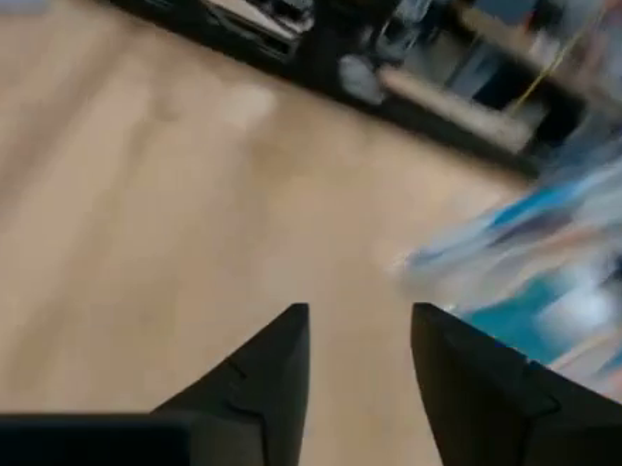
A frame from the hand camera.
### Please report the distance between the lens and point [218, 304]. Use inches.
10.0 inches

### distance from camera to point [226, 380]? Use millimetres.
66 millimetres

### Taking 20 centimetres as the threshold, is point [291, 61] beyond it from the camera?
yes

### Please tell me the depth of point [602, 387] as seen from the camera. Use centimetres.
24.6 centimetres

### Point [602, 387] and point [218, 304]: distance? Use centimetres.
21.8 centimetres

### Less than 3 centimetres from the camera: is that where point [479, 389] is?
no

